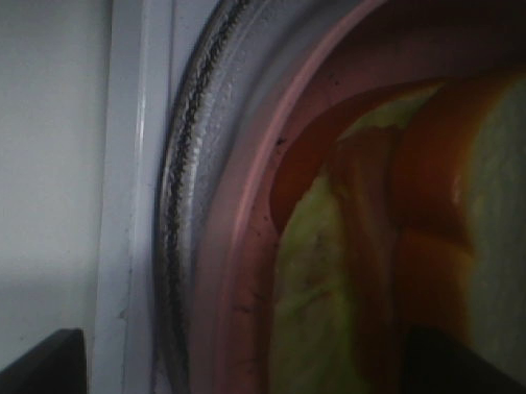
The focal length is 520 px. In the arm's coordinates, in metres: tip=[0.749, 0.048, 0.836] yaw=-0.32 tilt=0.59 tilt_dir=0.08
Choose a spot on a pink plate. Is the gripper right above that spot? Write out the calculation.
Pink plate: at (231, 312)
Going straight down, the gripper lands at: (191, 331)
Offset right in the picture ≈ -0.006 m (as if seen from straight overhead; perspective puts the point's pixel right of the landing spot)
Offset up in the picture ≈ 0.014 m
Picture right, in the arm's axes = (cos(yaw), sin(yaw)) = (cos(-0.32), sin(-0.32)) = (0.949, -0.315)
Picture up, in the arm's axes = (-sin(yaw), cos(yaw)) = (0.315, 0.949)
Move = offset right × picture right + offset up × picture up = -0.006 × (0.949, -0.315) + 0.014 × (0.315, 0.949) = (-0.001, 0.015) m
New position = tip + move = (0.749, 0.048) + (-0.001, 0.015) = (0.748, 0.063) m
Distance to move = √((-0.001)² + 0.015²) = 0.015 m
Lined up (within 0.02 m)? 0.015 < 0.02, so yes
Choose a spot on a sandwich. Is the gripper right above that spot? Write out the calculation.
Sandwich: at (382, 241)
Going straight down, the gripper lands at: (191, 331)
Offset right in the picture ≈ 0.046 m
Offset up in the picture ≈ 0.025 m
Picture right, in the arm's axes = (cos(yaw), sin(yaw)) = (cos(-0.32), sin(-0.32)) = (0.949, -0.315)
Picture up, in the arm's axes = (-sin(yaw), cos(yaw)) = (0.315, 0.949)
Move = offset right × picture right + offset up × picture up = 0.046 × (0.949, -0.315) + 0.025 × (0.315, 0.949) = (0.052, 0.009) m
New position = tip + move = (0.749, 0.048) + (0.052, 0.009) = (0.801, 0.057) m
Distance to move = √(0.052² + 0.009²) = 0.053 m
Lined up (within 0.02 m)? 0.053 ≥ 0.02, so no
